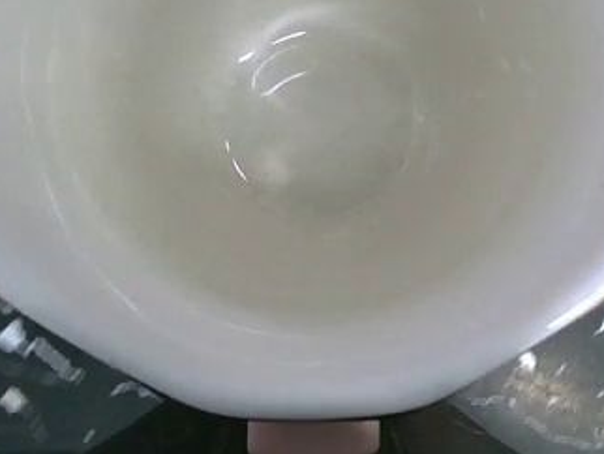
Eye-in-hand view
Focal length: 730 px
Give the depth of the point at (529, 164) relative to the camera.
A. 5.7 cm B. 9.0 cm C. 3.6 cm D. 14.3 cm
B. 9.0 cm
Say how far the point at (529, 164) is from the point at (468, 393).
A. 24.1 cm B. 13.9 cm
B. 13.9 cm
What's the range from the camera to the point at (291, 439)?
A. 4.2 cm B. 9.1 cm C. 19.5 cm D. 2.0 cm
B. 9.1 cm
